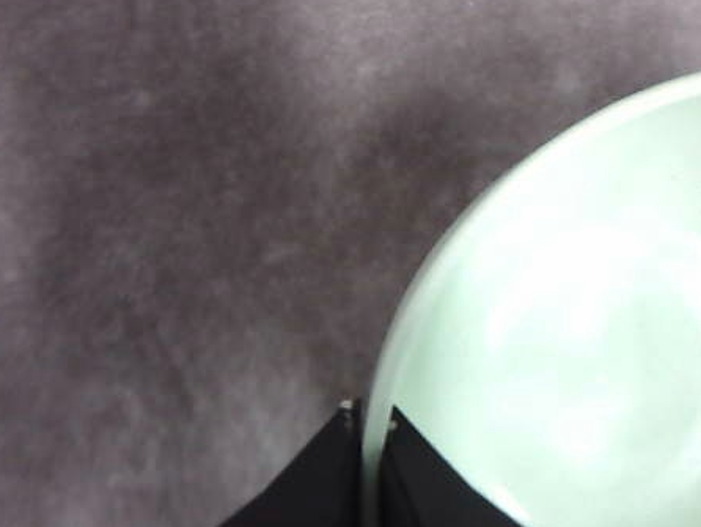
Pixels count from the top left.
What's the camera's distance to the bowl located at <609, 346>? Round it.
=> roughly 16 cm
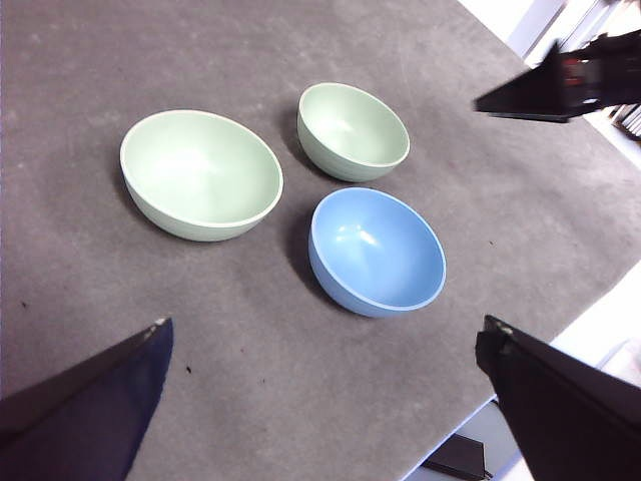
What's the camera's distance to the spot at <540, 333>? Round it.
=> roughly 51 cm
